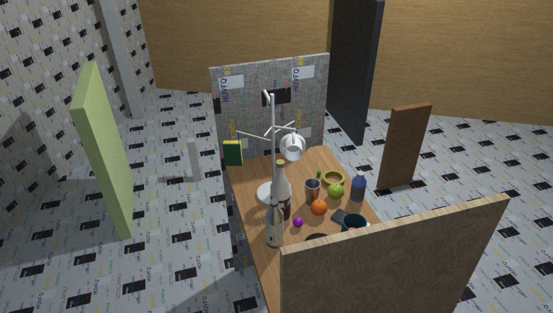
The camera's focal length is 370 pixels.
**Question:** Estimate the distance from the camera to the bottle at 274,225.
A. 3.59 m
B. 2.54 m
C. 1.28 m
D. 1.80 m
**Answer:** C.

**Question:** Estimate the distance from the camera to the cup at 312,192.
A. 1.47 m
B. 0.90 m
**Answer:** A.

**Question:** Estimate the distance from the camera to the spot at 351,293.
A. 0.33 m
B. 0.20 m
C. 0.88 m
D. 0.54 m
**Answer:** C.

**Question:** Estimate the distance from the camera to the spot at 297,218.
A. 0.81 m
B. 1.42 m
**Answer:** B.

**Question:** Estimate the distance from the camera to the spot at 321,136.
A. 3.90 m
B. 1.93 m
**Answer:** B.

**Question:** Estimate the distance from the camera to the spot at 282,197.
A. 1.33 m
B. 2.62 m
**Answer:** A.

